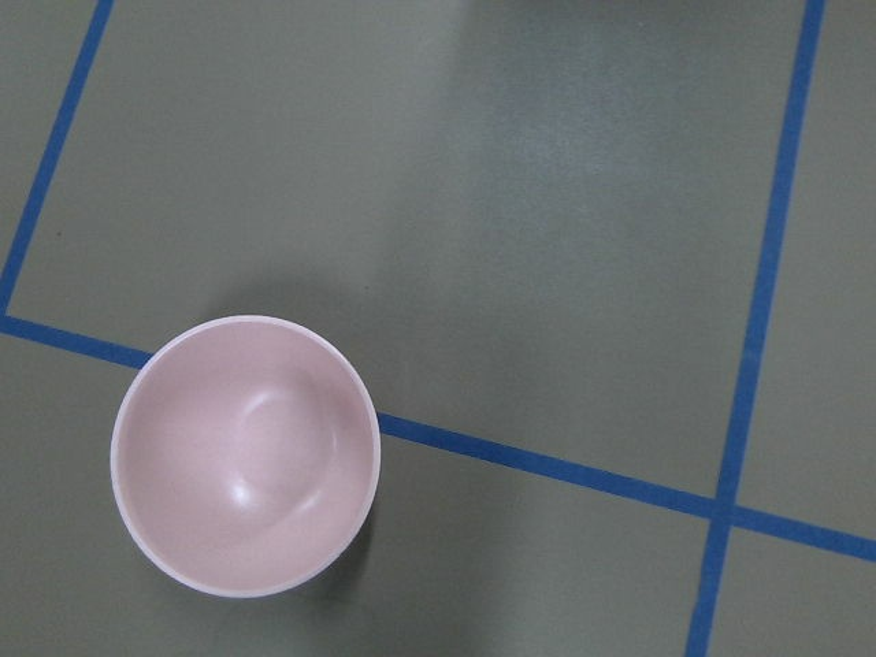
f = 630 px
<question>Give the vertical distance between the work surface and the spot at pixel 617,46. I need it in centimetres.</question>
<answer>0.0 cm.</answer>
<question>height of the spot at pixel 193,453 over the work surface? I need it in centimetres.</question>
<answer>1.8 cm.</answer>
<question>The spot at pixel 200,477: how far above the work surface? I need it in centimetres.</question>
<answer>1.6 cm.</answer>
